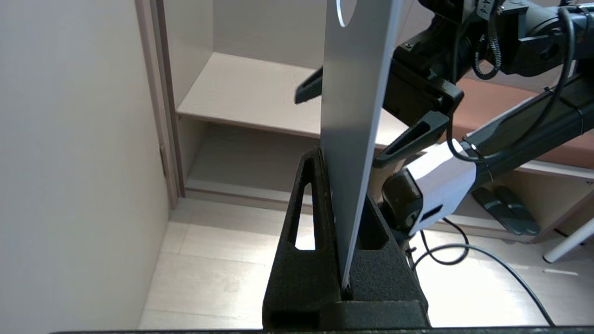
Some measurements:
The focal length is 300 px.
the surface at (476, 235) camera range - 1.295 m
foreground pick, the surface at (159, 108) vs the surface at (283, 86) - the surface at (159, 108)
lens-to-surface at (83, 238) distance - 0.520 m
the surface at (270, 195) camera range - 1.189 m
